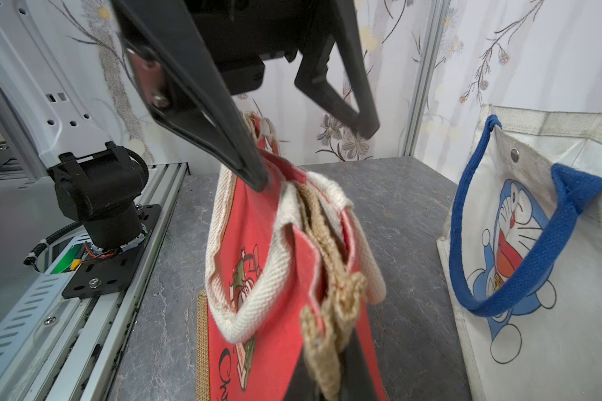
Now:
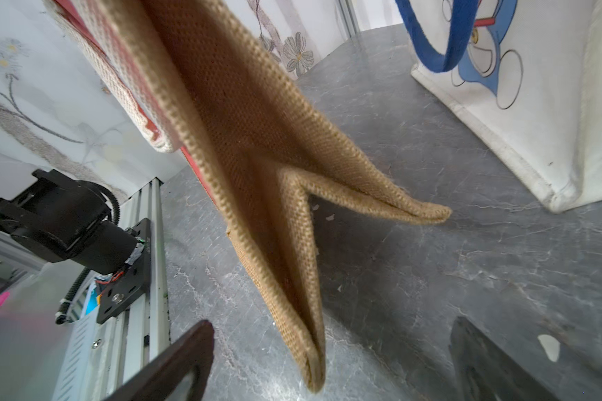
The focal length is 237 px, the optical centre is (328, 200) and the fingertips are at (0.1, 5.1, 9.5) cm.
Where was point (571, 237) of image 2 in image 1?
out of view
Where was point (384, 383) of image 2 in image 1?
out of view
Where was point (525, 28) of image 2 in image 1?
[534, 330]
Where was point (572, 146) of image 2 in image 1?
out of view
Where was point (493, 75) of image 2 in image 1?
[497, 325]
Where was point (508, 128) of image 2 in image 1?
[490, 380]
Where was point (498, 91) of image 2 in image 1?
[494, 339]
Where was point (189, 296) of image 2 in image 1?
[157, 331]
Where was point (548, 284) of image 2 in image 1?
out of view
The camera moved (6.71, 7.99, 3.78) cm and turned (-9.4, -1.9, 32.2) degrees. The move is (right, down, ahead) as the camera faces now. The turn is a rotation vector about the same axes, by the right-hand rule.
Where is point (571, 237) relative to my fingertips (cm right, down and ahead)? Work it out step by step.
Same point in image 1: out of view, so can't triangulate
Depth by eye ≈ 16.1 cm
Right of the camera = (x - centre x) × depth / focal length = (571 - 328) × 16.1 / 237 = 16.5 cm
Down from the camera = (y - centre y) × depth / focal length = (237 - 200) × 16.1 / 237 = 2.5 cm
From the fingertips = (right, down, depth) - fingertips = (16.5, 2.5, 16.1) - (0.1, 5.1, 9.5) = (16.4, -2.6, 6.6) cm
Between the fingers? no
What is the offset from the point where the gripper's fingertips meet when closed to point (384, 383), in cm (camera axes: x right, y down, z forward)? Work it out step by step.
Same point in image 1: out of view, so can't triangulate
Depth by eye ≈ 15.2 cm
Right of the camera ≈ 3.6 cm
Down from the camera ≈ 11.0 cm
From the fingertips = (right, down, depth) - fingertips = (3.6, 11.0, 15.2) - (0.1, 5.1, 9.5) = (3.5, 5.9, 5.7) cm
Between the fingers? no
